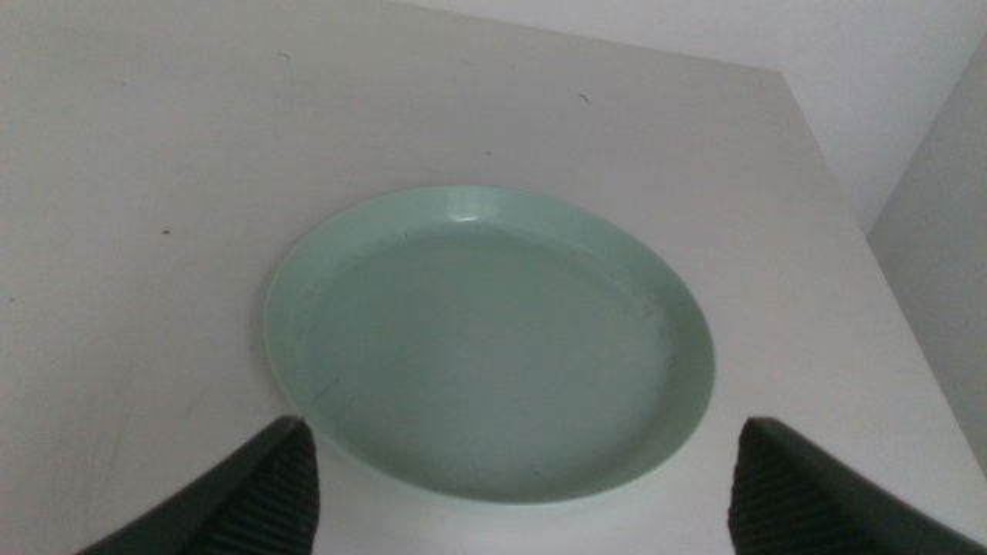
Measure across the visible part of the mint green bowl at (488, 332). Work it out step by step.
True size ≈ 18.9 cm
Edge pixels: (267, 344), (711, 344)
Size in pixels = 711 − 267 = 444 px
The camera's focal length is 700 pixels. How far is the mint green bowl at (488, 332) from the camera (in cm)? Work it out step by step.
Depth = focal length × true size / size in pixels = 700 × 18.9 / 444 = 29.8 cm
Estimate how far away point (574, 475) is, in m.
0.266
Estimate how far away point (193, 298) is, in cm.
30.8
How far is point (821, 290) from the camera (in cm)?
38.0
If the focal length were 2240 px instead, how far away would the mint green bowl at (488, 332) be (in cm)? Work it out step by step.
Depth = focal length × true size / size in pixels = 2240 × 18.9 / 444 = 95.4 cm
